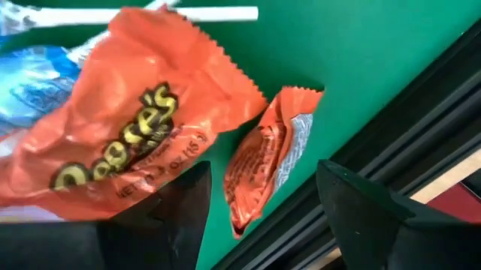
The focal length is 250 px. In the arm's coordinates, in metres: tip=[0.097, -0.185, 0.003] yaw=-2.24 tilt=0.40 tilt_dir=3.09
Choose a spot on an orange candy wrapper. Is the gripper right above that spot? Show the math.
Orange candy wrapper: pixel (269, 151)
Where the gripper would land: (262, 176)
Offset right in the image: about -0.002 m
Offset up in the image: about 0.023 m
Image right, in the arm's axes = (cos(yaw), sin(yaw)) = (cos(-2.24), sin(-2.24)) = (-0.620, -0.784)
Image up, in the arm's axes = (-sin(yaw), cos(yaw)) = (0.784, -0.620)
Move = offset right * image right + offset up * image up = -0.002 * (-0.620, -0.784) + 0.023 * (0.784, -0.620) = (0.019, -0.013) m
New position = tip + move = (0.097, -0.185) + (0.019, -0.013) = (0.116, -0.198) m
Length of the move = sqrt(0.019^2 + (-0.013)^2) = 0.023 m
Lined up (within 0.02 m)? 0.023 >= 0.02, so no
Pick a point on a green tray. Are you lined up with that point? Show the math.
Green tray: pixel (355, 46)
Where the gripper would land: (262, 176)
Offset right in the image: about 0.037 m
Offset up in the image: about 0.052 m
Image right, in the arm's axes = (cos(yaw), sin(yaw)) = (cos(-2.24), sin(-2.24)) = (-0.620, -0.784)
Image up, in the arm's axes = (-sin(yaw), cos(yaw)) = (0.784, -0.620)
Move = offset right * image right + offset up * image up = 0.037 * (-0.620, -0.784) + 0.052 * (0.784, -0.620) = (0.018, -0.061) m
New position = tip + move = (0.097, -0.185) + (0.018, -0.061) = (0.115, -0.246) m
Length of the move = sqrt(0.018^2 + (-0.061)^2) = 0.064 m
Lined up (within 0.02 m)? 0.064 >= 0.02, so no
